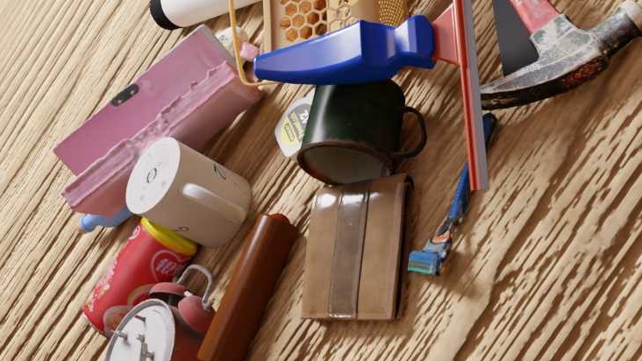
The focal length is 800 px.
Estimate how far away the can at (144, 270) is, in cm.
84.6
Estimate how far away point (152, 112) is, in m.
0.841
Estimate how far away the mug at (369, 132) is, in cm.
69.5
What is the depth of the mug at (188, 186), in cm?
81.0
